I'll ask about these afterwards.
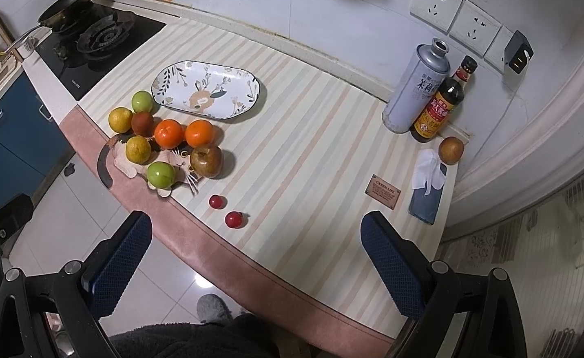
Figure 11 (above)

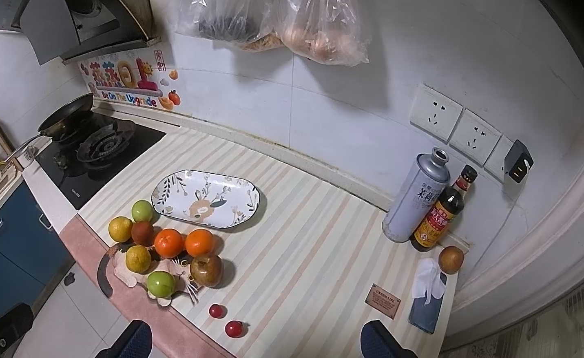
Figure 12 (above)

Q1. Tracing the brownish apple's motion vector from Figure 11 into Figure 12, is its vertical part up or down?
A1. Down

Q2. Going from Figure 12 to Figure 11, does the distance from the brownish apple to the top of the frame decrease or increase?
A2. Decrease

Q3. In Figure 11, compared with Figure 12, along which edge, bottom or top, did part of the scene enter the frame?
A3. Bottom

